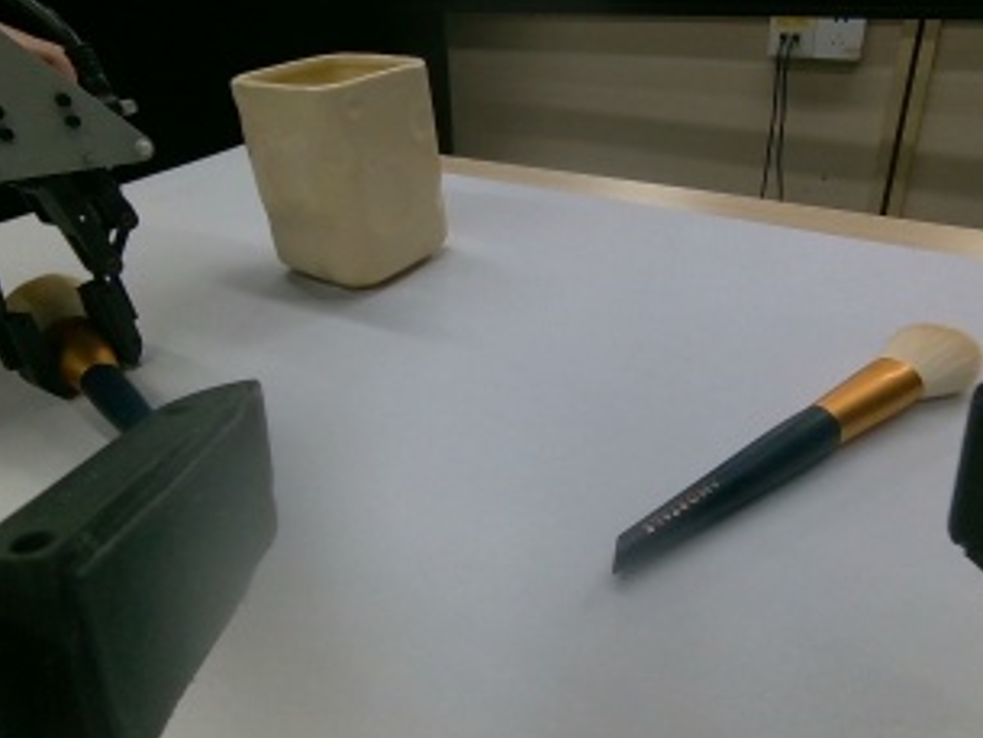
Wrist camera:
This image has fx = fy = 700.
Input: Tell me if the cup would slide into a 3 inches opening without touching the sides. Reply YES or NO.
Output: NO
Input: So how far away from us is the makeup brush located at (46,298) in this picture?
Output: around 13 inches
